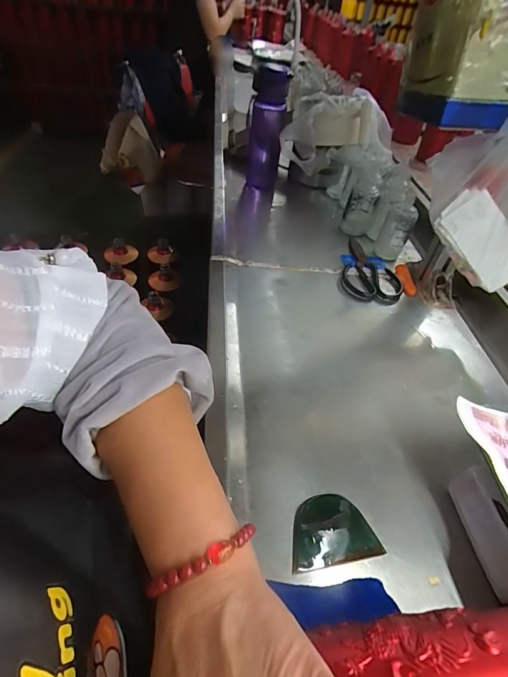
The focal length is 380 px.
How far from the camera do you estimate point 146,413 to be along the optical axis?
24.3 cm

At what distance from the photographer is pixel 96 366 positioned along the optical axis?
247 millimetres

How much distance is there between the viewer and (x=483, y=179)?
1.641 ft

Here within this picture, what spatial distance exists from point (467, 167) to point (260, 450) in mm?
447

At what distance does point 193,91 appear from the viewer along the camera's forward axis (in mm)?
1726

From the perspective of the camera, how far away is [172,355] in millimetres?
265

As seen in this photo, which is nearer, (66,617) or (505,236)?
(66,617)

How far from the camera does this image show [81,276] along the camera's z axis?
0.851 ft

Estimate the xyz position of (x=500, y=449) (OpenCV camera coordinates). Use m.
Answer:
(0.242, 0.109, 0.371)

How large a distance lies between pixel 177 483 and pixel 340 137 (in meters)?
0.825

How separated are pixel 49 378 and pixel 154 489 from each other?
9.8 cm

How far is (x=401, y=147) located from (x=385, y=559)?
124.7 centimetres

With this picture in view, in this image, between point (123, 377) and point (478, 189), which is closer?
point (123, 377)

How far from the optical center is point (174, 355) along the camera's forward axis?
0.875 feet

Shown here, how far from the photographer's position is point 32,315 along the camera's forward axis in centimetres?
22.6

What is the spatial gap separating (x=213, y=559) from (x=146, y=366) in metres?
0.121

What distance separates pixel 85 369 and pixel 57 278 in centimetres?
6.2

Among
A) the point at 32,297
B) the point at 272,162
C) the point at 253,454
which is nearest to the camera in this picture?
the point at 32,297

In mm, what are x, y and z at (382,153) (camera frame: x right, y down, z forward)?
(273, -393, 805)

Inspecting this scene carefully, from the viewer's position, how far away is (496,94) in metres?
0.433

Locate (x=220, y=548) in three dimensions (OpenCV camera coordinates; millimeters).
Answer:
(-18, 113, 203)

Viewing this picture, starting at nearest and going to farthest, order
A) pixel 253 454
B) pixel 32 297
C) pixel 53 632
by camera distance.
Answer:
1. pixel 53 632
2. pixel 32 297
3. pixel 253 454
